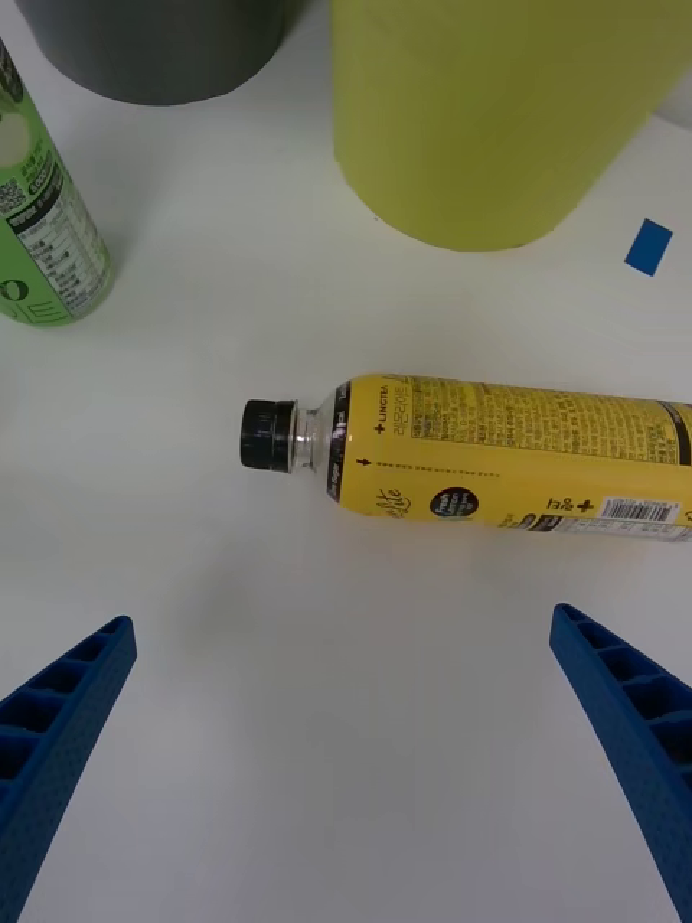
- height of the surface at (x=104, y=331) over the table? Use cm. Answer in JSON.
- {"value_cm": 0.0}
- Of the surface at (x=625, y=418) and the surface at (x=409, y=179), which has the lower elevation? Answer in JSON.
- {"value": "surface at (x=409, y=179)"}
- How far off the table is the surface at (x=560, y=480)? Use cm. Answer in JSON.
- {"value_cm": 5.9}
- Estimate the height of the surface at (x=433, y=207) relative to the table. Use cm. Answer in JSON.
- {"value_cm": 2.9}
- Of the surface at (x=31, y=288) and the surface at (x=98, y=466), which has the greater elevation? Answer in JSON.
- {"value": "surface at (x=31, y=288)"}
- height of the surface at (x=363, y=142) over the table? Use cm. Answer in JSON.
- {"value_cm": 4.1}
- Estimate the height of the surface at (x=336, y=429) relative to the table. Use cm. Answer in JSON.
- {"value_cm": 5.6}
